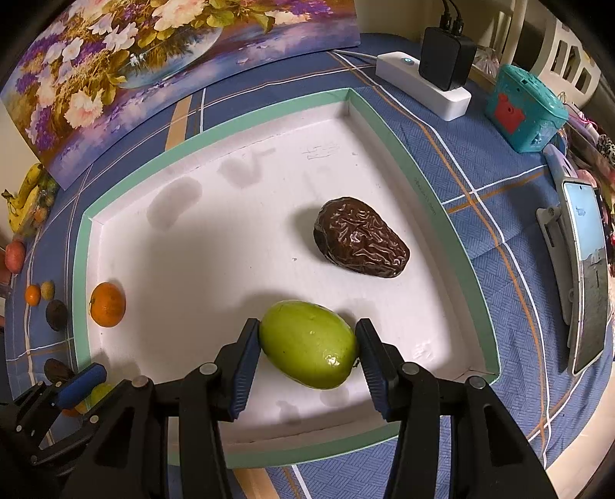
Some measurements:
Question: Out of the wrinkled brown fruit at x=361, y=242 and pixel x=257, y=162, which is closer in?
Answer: The wrinkled brown fruit at x=361, y=242.

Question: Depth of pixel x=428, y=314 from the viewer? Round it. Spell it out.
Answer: Thirteen centimetres.

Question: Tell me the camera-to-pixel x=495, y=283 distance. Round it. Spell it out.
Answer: Thirteen centimetres.

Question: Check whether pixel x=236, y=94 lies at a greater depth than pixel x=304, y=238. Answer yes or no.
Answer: Yes.

